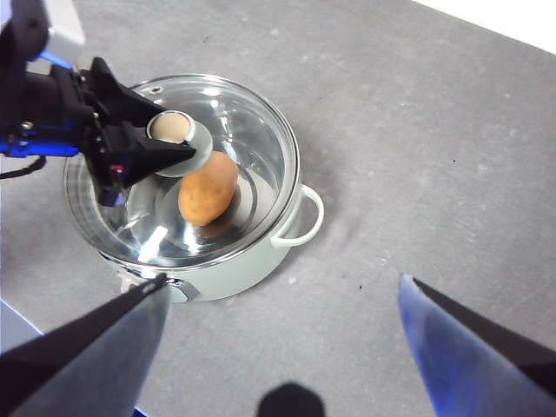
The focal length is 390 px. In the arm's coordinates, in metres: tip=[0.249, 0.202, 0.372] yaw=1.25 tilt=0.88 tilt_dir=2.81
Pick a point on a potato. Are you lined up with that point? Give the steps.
Potato: at (208, 187)
Going straight down, the gripper lands at: (274, 384)
Gap right in the picture: about -0.080 m
Gap up in the picture: about 0.189 m
Picture right, in the arm's axes = (cos(yaw), sin(yaw)) = (cos(1.25), sin(1.25)) = (0.315, 0.949)
Picture up, in the arm's axes = (-sin(yaw), cos(yaw)) = (-0.949, 0.315)
Move = gap right * picture right + gap up * picture up = -0.080 * (0.315, 0.949) + 0.189 * (-0.949, 0.315) = (-0.205, -0.016) m
Goal = tip + move = (0.249, 0.202) + (-0.205, -0.016) = (0.044, 0.186) m
Distance to move = sqrt((-0.205)^2 + (-0.016)^2) = 0.206 m
Lined up (within 0.02 m)? 0.206 >= 0.02, so no
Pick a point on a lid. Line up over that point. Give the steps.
Lid: at (234, 131)
Going straight down, the gripper lands at: (274, 384)
Gap right in the picture: about -0.057 m
Gap up in the picture: about 0.270 m
Picture right, in the arm's axes = (cos(yaw), sin(yaw)) = (cos(1.25), sin(1.25)) = (0.315, 0.949)
Picture up, in the arm's axes = (-sin(yaw), cos(yaw)) = (-0.949, 0.315)
Move = gap right * picture right + gap up * picture up = -0.057 * (0.315, 0.949) + 0.270 * (-0.949, 0.315) = (-0.274, 0.031) m
Goal = tip + move = (0.249, 0.202) + (-0.274, 0.031) = (-0.025, 0.233) m
Distance to move = sqrt((-0.274)^2 + 0.031^2) = 0.276 m
Lined up to begin with (within 0.02 m)? 0.276 >= 0.02, so no
